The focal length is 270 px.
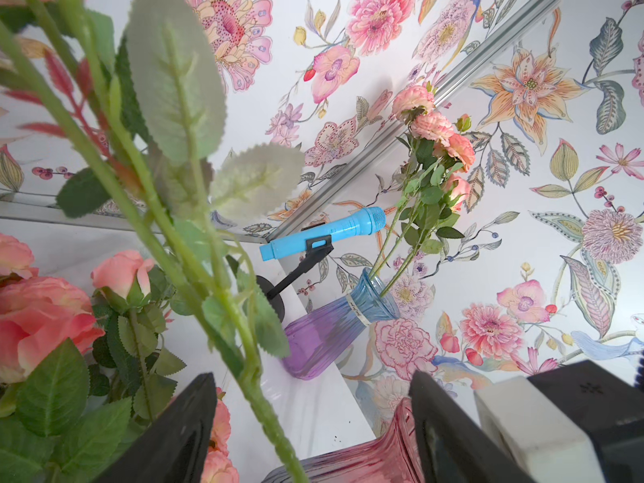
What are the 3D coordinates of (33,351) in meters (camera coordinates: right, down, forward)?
(-0.199, 0.071, 0.182)

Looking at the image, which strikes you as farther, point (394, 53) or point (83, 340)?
point (394, 53)

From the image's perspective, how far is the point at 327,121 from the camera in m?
0.533

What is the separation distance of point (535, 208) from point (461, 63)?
1.168 feet

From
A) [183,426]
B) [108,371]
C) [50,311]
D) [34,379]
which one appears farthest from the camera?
[108,371]

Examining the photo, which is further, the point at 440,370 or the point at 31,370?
the point at 440,370

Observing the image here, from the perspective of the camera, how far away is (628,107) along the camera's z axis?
553 millimetres

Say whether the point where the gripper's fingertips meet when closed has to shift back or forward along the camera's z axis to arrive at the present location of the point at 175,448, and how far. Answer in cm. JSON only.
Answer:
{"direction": "back", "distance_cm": 2.7}

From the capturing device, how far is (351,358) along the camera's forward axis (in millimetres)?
727

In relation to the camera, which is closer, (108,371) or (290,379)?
(108,371)

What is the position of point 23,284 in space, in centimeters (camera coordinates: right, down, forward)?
(-24.0, 3.2, 21.1)

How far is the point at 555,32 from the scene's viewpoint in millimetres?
604

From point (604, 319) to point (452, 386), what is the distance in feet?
1.042

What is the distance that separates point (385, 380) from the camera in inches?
27.26

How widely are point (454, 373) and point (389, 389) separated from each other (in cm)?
15.8

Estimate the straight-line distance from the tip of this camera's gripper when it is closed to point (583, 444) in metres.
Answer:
0.078

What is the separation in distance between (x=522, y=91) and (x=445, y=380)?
0.643 meters

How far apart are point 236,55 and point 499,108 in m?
0.608

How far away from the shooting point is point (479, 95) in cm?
65.3

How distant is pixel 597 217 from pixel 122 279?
0.817 meters

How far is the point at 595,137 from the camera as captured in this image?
570 millimetres

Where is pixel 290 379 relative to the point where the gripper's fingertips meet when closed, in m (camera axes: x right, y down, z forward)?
(-0.055, 0.188, 0.403)

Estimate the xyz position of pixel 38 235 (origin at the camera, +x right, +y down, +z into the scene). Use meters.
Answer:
(-0.318, -0.007, 0.294)

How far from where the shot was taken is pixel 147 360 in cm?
27.5

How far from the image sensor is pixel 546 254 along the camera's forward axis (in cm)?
58.9

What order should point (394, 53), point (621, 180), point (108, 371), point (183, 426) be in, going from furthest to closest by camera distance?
point (621, 180), point (394, 53), point (108, 371), point (183, 426)

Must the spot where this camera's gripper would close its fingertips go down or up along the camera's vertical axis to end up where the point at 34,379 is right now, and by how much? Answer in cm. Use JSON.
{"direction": "down", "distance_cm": 3.9}
